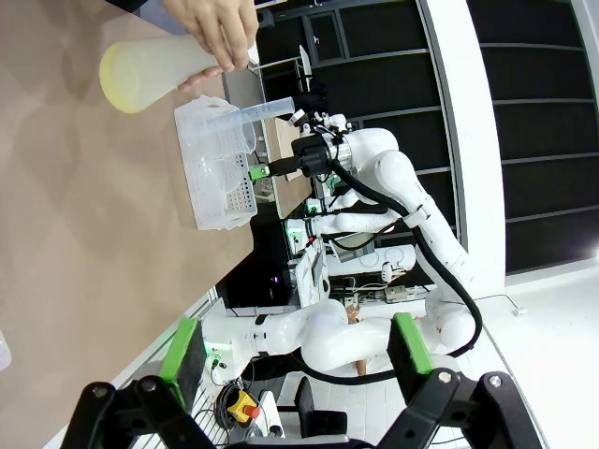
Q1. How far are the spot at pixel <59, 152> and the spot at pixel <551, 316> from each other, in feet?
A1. 15.7 feet.

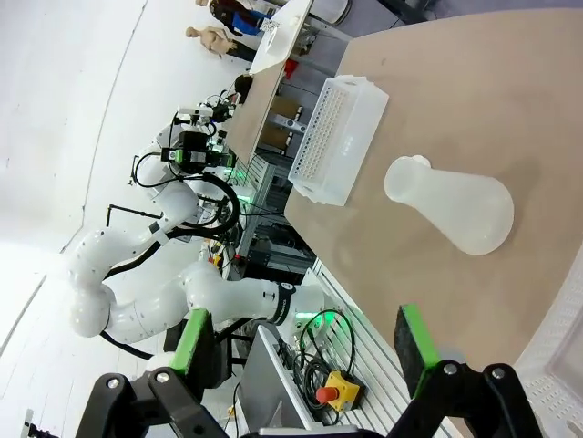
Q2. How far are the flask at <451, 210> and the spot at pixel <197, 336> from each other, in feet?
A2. 1.0 feet.

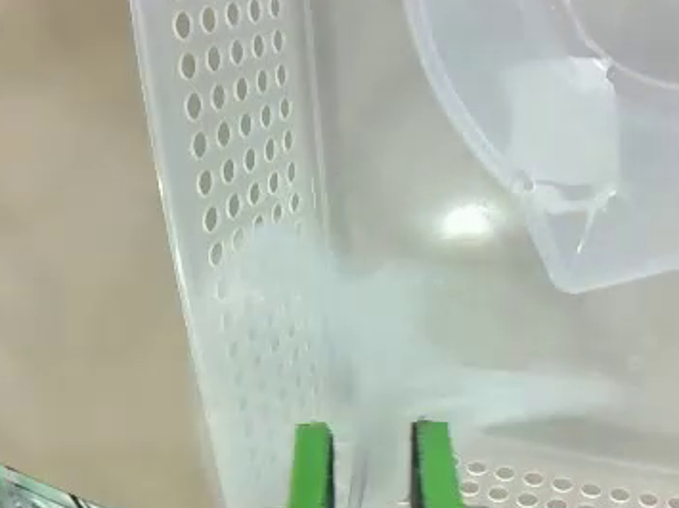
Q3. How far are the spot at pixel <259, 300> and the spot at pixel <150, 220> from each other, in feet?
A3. 0.3 feet.

